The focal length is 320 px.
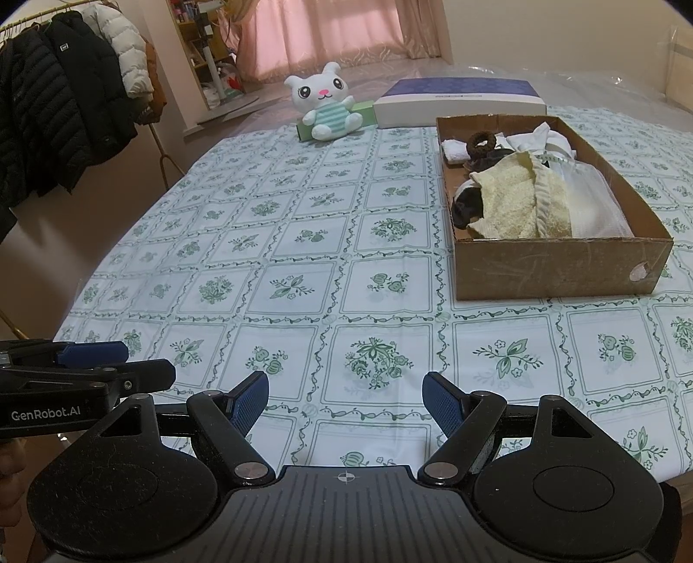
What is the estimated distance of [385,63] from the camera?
160.4 cm

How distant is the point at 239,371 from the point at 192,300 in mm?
134

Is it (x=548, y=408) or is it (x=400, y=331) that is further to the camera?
(x=400, y=331)

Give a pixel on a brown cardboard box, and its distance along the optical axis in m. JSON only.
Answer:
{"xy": [558, 270], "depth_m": 0.222}

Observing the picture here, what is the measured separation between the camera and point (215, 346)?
30.2 centimetres

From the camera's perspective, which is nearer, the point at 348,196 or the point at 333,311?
the point at 333,311

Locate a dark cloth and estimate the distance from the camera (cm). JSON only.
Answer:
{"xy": [466, 205], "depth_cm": 33.0}

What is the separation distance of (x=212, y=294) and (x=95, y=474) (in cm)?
32.8

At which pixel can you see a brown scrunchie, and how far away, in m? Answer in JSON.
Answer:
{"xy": [481, 141], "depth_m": 0.395}

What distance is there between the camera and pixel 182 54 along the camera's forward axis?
52.51 inches

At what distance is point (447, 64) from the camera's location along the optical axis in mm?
1268

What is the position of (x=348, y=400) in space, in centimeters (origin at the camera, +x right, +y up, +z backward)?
(0.2, -7.6, -23.6)

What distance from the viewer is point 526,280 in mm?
238

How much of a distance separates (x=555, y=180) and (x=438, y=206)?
0.152m

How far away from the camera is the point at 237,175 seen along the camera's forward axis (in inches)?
24.03

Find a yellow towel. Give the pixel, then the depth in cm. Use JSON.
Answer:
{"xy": [506, 203], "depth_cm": 27.2}

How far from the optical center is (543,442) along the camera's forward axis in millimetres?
64

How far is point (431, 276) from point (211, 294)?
0.244 m

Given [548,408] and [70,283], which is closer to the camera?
[548,408]

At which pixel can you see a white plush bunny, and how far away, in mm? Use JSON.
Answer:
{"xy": [327, 106], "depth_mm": 587}

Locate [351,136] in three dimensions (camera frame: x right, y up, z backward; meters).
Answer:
(0.012, 0.342, -0.627)

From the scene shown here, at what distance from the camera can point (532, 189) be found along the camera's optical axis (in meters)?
0.272
